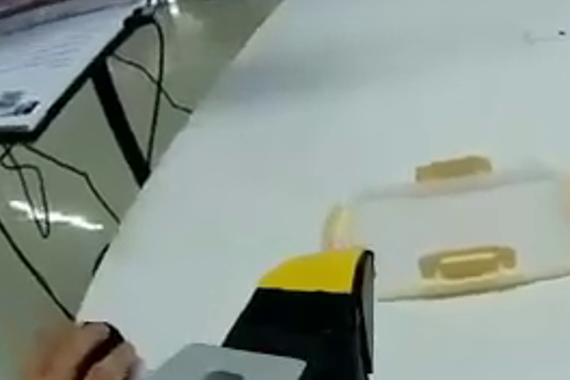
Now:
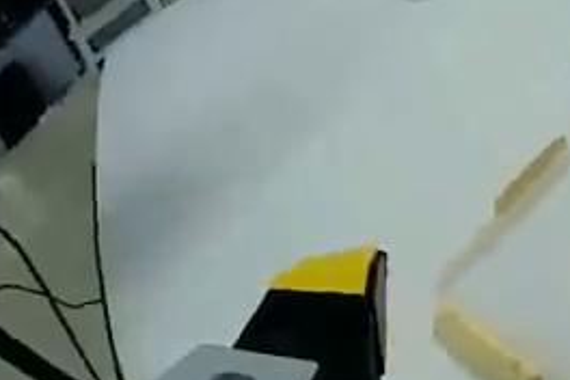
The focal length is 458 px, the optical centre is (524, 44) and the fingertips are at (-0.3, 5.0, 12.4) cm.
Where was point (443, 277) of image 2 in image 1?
[359, 195]
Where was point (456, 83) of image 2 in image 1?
[495, 104]
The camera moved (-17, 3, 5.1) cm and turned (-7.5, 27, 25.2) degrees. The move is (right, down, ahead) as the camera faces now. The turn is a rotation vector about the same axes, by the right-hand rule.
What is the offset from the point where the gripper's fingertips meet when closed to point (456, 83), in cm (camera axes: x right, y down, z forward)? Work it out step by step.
Same point in image 1: (495, 104)
Lens distortion: small
With the camera's turn undone = (495, 104) rotated by (7.5, -27, -25.2) degrees = (283, 108)
Disparity in x = 283 - 456 = -173 px
Pixels from centre = 283 - 524 = -241 px
Depth = (focal length * move right - pixels from centre * move ahead) / disparity = (458 * (-17) - (-241) * 5.1) / (-173) = (-7786 - (-1229.1)) / (-173) = -6556.9 / (-173) = 37.9 cm
Right of the camera = (x - centre x) * depth / focal length = (456 - 524) * 37.9 / 458 = -5.6 cm
Down from the camera = (y - centre y) * depth / focal length = (83 - 44) * 37.9 / 458 = 3.2 cm
Offset = (right, down, depth) - fingertips = (-5.6, 3.2, 37.9) - (-0.3, 5.0, 12.4) = (-5.3, -1.8, 25.5) cm
Would closing now pinch that exact spot? no
